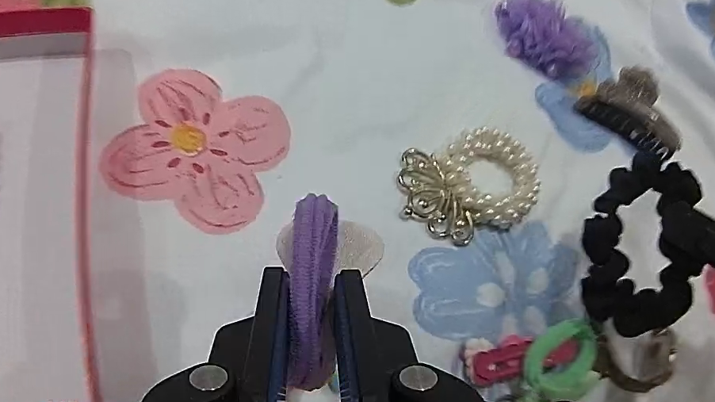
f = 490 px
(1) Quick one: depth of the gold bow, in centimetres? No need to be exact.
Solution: approximately 23 cm
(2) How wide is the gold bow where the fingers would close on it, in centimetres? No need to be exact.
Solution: approximately 5 cm
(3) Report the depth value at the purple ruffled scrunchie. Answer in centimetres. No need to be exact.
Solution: approximately 31 cm
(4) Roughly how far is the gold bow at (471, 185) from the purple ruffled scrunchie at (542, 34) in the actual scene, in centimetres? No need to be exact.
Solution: approximately 16 cm
